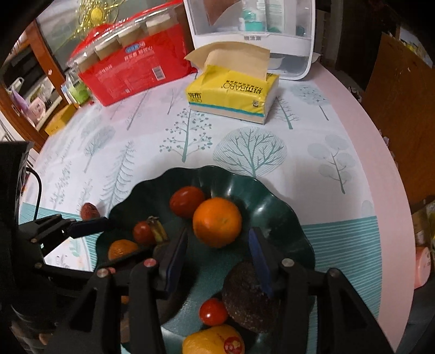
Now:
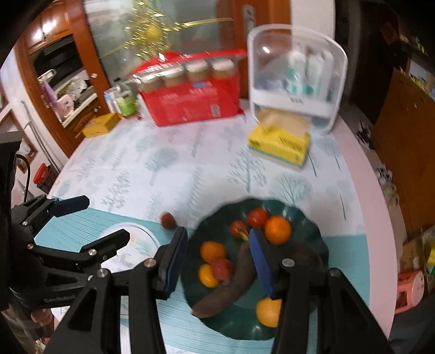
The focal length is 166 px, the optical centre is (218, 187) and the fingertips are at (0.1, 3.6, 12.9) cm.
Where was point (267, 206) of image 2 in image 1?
[203, 181]
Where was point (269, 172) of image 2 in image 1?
[217, 130]
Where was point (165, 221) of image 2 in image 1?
[83, 213]
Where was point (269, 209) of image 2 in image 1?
[206, 186]
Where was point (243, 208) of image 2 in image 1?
[168, 187]
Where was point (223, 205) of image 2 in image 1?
[138, 184]
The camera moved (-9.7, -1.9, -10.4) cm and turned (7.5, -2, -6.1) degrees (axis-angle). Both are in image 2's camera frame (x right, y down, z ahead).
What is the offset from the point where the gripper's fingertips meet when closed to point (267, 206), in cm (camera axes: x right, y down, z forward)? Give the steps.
In image 1: (203, 181)
Lens distortion: small
Without the rotation = (203, 181) rotated by (-7.5, 2, 6.1) degrees = (208, 201)
Disparity in x = 208 - 267 = -59 px
Pixels from centre = 208 - 218 = -10 px
Depth = (focal length * move right - pixels from centre * move ahead) / disparity = (166 * (-9.7) - (-10) * (-10.4)) / (-59) = (-1610.2 - 104) / (-59) = -1714.2 / (-59) = 29.1 cm
Right of the camera ≈ 9.0 cm
Down from the camera ≈ 3.5 cm
From the fingertips = (right, down, depth) - fingertips = (9.0, 3.5, 29.1) - (0.1, 3.6, 12.9) = (8.9, -0.1, 16.2) cm
Would closing now pinch that exact spot? no
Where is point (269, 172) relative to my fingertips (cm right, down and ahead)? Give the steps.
In image 1: (217, 130)
Lens distortion: small
Without the rotation = (217, 130) rotated by (-7.5, 2, 6.1) degrees = (227, 154)
Disparity in x = 227 - 269 = -42 px
Pixels from centre = 227 - 218 = 9 px
Depth = (focal length * move right - pixels from centre * move ahead) / disparity = (166 * (-9.7) - 9 * (-10.4)) / (-42) = (-1610.2 - (-93.6)) / (-42) = -1516.6 / (-42) = 36.1 cm
Right of the camera ≈ 11.5 cm
Down from the camera ≈ -3.4 cm
From the fingertips = (right, down, depth) - fingertips = (11.5, -3.4, 36.1) - (0.1, 3.6, 12.9) = (11.4, -7.0, 23.2) cm
Would closing now pinch that exact spot? no
